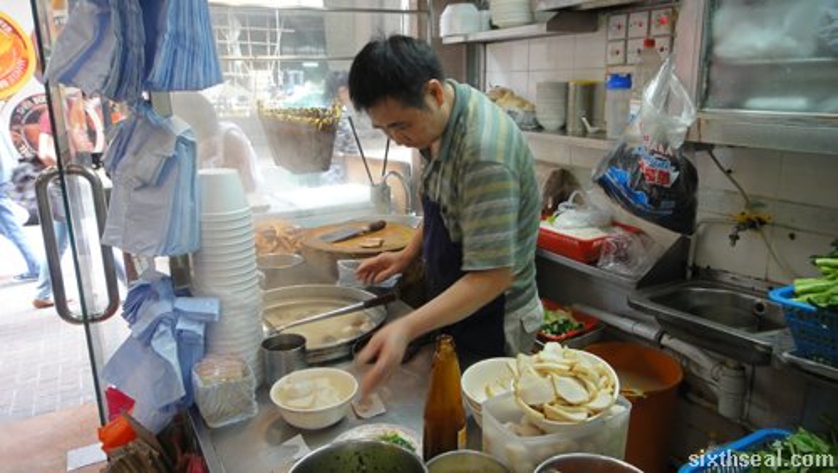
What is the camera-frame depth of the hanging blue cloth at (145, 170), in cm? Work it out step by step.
Opposite edges: (146, 102), (145, 257)
Actual span across the line of sight ≈ 39.2 cm
Span in the image = √((146 − 145)² + (257 − 102)²) = 155 px
Focal length ≈ 580 px
Distance = focal length × actual span ÷ span in the image = 580 × 39.2 ÷ 155 = 146.7 cm
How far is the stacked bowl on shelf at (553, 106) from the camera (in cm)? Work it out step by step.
Opposite edges: (552, 81), (550, 132)
Actual span across the line of sight ≈ 26.3 cm
Span in the image = √((552 − 550)² + (132 − 81)²) = 51 px
Distance = focal length × actual span ÷ span in the image = 580 × 26.3 ÷ 51 = 299.1 cm
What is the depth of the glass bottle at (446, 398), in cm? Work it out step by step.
Opposite edges: (444, 335), (444, 453)
Actual span across the line of sight ≈ 22.4 cm
Span in the image = 453 − 335 = 118 px
Distance = focal length × actual span ÷ span in the image = 580 × 22.4 ÷ 118 = 110.1 cm
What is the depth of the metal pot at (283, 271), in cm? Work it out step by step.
Opposite edges: (258, 267), (303, 267)
Actual span across the line of sight ≈ 17.4 cm
Span in the image = 303 − 258 = 45 px
Distance = focal length × actual span ÷ span in the image = 580 × 17.4 ÷ 45 = 224.3 cm
